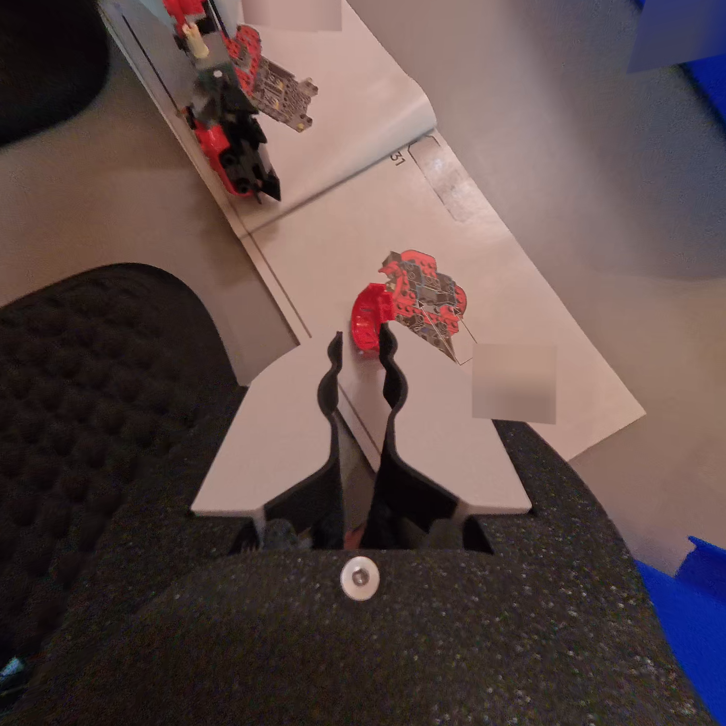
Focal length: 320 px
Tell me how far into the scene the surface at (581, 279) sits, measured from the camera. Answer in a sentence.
It's roughly 169 millimetres from the lens.
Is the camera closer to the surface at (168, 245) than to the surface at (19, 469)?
Nope
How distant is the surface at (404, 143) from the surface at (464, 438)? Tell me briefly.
roughly 173 millimetres
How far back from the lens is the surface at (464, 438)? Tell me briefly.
Roughly 78 millimetres from the viewpoint.
